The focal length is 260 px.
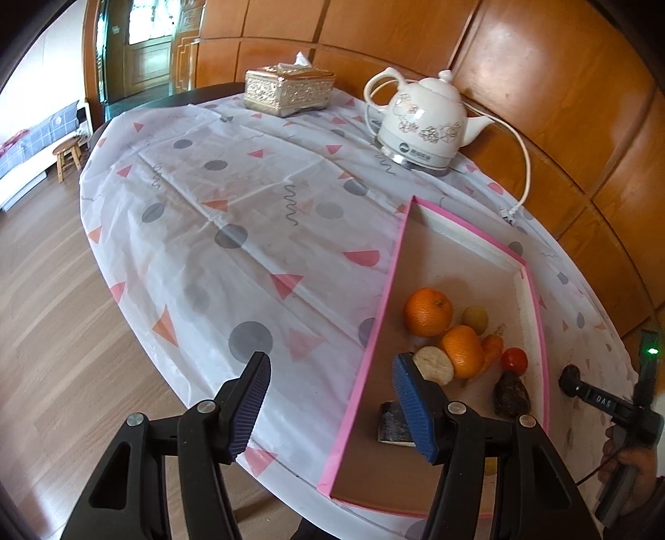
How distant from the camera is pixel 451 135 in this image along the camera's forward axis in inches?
12.92

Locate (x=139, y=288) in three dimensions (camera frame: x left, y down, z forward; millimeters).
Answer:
(169, -1, 180)

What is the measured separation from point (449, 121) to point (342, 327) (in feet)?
1.22

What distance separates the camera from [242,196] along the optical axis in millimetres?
249

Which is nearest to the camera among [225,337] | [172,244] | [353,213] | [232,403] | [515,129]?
[232,403]

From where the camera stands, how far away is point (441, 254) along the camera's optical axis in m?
0.27

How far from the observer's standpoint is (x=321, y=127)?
0.40 m

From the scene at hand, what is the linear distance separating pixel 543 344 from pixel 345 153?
1.216ft

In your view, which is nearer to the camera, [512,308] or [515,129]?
[512,308]

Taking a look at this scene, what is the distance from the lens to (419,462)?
13.9 centimetres

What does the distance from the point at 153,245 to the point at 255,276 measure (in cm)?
10.8

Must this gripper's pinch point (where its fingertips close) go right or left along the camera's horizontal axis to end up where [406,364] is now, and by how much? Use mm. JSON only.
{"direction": "right", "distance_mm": 32}

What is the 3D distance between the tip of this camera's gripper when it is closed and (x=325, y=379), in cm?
4.2

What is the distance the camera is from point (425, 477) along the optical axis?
0.437ft

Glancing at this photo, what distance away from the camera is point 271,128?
0.36 metres

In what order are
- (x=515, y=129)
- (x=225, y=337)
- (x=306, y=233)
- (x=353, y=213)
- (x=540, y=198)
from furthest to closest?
1. (x=540, y=198)
2. (x=515, y=129)
3. (x=353, y=213)
4. (x=306, y=233)
5. (x=225, y=337)

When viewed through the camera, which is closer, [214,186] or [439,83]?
[214,186]

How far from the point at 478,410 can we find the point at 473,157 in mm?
500

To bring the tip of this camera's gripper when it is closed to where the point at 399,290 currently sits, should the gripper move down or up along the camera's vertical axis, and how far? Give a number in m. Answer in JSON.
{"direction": "up", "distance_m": 0.033}

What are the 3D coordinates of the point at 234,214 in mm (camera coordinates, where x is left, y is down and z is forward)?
(94, -73, 229)

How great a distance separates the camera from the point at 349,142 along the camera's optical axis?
1.232 ft

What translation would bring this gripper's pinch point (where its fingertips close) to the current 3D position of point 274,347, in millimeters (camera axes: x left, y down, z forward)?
(38, 5, 38)

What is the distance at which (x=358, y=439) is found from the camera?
143 mm

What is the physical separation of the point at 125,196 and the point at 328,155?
285 millimetres

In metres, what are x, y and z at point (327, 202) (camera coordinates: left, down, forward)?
(0.004, -0.098, 0.274)

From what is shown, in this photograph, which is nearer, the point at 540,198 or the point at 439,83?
the point at 439,83

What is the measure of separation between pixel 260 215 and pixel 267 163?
0.11 m
